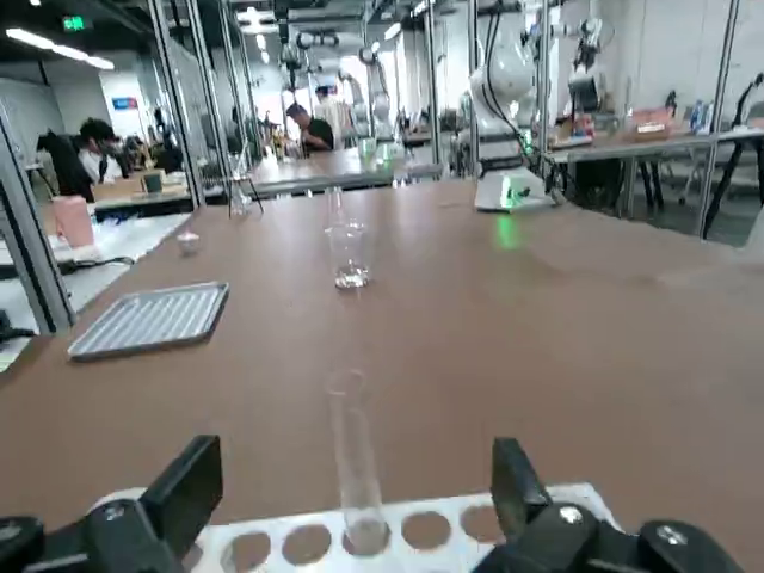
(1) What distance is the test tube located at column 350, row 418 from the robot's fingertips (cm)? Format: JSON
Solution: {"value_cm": 3.4}
